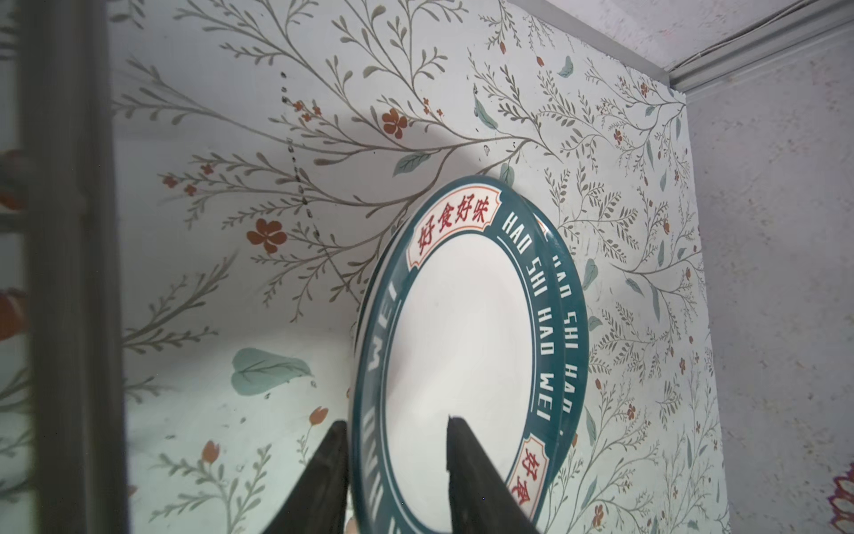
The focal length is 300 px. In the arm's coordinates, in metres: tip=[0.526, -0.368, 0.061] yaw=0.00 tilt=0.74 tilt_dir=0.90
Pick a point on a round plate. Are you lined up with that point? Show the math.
Round plate: pixel (461, 340)
Spot straight below the gripper: (339, 388)
Offset right in the image ≈ 0.069 m
Offset up in the image ≈ 0.017 m
Image right, in the arm's axes = (cos(yaw), sin(yaw)) = (cos(0.00), sin(0.00)) = (1.000, 0.000)
Image up, in the arm's axes = (-sin(yaw), cos(yaw)) = (0.000, 1.000)
Move = offset right · image right + offset up · image up = 0.069 · (1.000, 0.000) + 0.017 · (0.000, 1.000) = (0.069, 0.017) m
Target = tip + move = (0.526, -0.368) + (0.069, 0.017) = (0.595, -0.351) m
Length of the move = √(0.069² + 0.017²) = 0.071 m
Lined up (within 0.02 m)? 0.071 ≥ 0.02, so no
